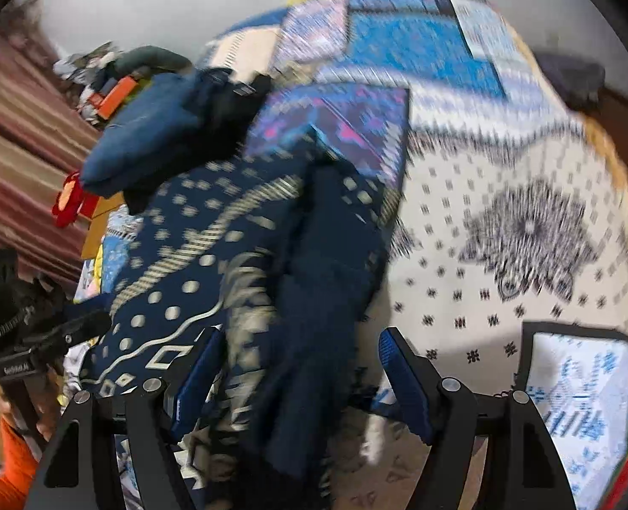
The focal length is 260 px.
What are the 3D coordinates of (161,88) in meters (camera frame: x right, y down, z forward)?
(-0.250, -0.285, 0.321)

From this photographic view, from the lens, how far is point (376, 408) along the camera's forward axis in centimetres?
10.4

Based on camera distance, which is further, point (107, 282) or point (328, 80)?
point (107, 282)

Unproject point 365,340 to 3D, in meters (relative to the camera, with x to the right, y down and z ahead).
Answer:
(0.027, 0.043, 0.128)

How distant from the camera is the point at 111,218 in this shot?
0.39m

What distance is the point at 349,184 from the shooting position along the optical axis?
173 mm

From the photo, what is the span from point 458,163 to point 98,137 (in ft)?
6.59

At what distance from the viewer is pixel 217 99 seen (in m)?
0.26

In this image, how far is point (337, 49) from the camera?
356 millimetres

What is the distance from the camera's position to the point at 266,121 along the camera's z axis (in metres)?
0.28

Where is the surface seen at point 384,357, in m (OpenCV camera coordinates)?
(0.030, 0.042, 0.101)

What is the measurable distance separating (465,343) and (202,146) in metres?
0.31

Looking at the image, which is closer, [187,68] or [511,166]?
[511,166]

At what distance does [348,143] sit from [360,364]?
19.1cm

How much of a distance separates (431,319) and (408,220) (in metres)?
0.08

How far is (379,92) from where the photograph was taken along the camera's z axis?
24.2 cm

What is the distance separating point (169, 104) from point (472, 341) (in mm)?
344

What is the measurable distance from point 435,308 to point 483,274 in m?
0.03

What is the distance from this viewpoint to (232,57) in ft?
1.43

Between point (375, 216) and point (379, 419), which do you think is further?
point (375, 216)

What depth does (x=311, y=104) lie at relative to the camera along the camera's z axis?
0.25 metres

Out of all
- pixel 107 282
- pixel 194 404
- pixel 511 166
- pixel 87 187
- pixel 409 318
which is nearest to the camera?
pixel 194 404

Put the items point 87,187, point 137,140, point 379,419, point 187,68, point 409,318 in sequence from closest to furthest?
point 379,419, point 409,318, point 137,140, point 87,187, point 187,68
